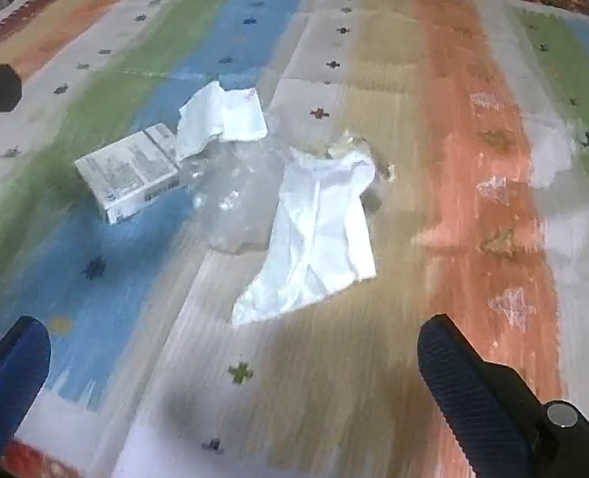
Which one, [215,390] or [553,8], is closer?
[215,390]

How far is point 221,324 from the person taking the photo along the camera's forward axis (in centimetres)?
31.6

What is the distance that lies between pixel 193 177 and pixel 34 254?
15.4cm

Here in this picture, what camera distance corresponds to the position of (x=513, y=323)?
31.8 cm

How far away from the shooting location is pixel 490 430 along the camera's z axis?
8.7cm

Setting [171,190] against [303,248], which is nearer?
[303,248]

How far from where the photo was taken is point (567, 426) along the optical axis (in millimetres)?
74

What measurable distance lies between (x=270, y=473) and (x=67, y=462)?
0.429 feet

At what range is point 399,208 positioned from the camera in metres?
0.390

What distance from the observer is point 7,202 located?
0.391m

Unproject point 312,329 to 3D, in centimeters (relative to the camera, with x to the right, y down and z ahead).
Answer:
(1.3, 6.2, 31.6)

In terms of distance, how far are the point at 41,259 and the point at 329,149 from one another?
265 mm

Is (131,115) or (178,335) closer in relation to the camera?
(178,335)

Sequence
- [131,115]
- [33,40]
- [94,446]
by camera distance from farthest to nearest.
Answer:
[33,40] → [131,115] → [94,446]

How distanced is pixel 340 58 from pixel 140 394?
18.12 inches

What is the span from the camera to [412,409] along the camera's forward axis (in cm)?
27.6

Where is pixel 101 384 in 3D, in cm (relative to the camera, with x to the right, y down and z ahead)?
(-12.7, 10.2, 28.3)

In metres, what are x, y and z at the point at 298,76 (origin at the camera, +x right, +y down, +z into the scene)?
(0.008, -0.193, 0.526)

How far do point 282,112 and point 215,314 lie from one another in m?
0.247

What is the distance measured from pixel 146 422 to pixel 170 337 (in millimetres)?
64

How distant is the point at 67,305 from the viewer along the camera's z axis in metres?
0.323

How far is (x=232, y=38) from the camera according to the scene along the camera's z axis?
0.603 meters

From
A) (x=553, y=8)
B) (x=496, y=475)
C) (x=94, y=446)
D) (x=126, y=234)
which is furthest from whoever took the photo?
(x=553, y=8)
